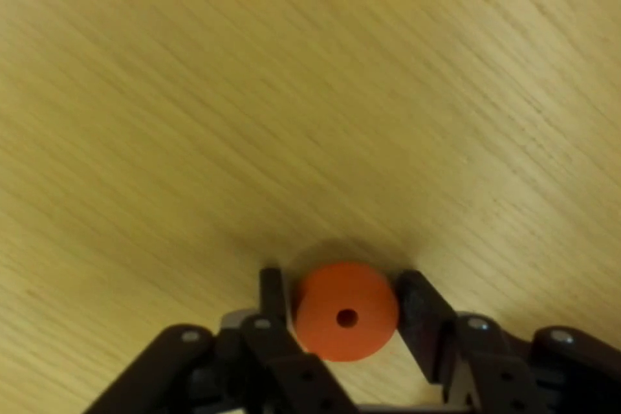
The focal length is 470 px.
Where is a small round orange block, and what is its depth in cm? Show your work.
Location: (323, 310)
Endpoints: (345, 261), (345, 361)
Size in pixels = 361 - 261 = 100 px
True size ~ 3.5 cm
Distance from the camera = focal length * true size / size in pixels = 470 * 3.5 / 100 = 16.4 cm
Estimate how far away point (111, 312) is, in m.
0.17
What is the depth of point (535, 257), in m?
0.17
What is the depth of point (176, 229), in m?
0.16
